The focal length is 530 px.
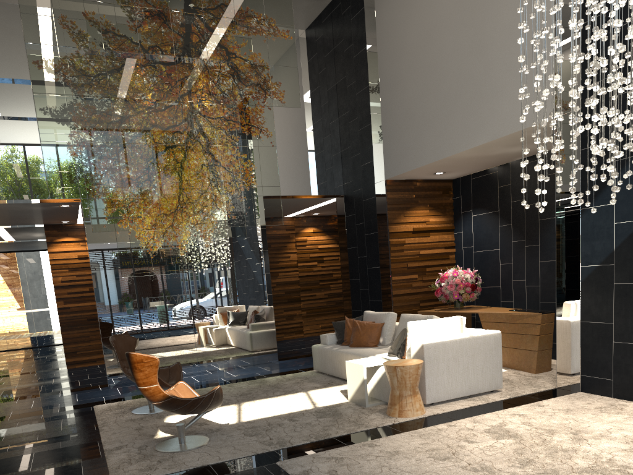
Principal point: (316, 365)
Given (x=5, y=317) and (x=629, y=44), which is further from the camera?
(x=5, y=317)

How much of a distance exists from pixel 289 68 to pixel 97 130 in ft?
9.65

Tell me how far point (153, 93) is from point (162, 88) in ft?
0.49

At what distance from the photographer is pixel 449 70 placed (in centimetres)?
666

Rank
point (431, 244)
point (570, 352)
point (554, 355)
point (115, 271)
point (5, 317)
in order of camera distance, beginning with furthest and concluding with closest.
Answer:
point (5, 317) > point (431, 244) > point (115, 271) > point (554, 355) > point (570, 352)

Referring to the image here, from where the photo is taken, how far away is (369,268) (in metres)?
9.08

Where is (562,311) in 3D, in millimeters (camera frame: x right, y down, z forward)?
(2602, -574, 5645)

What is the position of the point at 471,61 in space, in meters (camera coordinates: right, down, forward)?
(1.83, -3.59, 6.30)

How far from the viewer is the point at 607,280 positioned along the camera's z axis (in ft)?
16.8

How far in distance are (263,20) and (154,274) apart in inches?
157

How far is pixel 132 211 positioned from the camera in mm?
7207

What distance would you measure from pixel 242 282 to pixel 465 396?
458 centimetres

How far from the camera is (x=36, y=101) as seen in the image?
21.6ft

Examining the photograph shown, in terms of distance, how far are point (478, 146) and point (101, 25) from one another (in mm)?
5003

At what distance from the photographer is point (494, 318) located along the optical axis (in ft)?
23.5

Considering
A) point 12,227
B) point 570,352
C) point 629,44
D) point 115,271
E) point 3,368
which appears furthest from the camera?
point 3,368

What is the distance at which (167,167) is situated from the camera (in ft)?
24.0

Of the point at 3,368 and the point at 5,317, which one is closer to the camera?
the point at 3,368

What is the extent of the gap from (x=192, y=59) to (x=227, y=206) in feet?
6.49

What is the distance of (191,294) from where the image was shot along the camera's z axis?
28.1 feet

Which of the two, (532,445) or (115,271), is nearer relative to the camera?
(532,445)

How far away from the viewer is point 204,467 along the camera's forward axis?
167 inches

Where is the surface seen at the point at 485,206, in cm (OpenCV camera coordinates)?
(260, -244, 820)
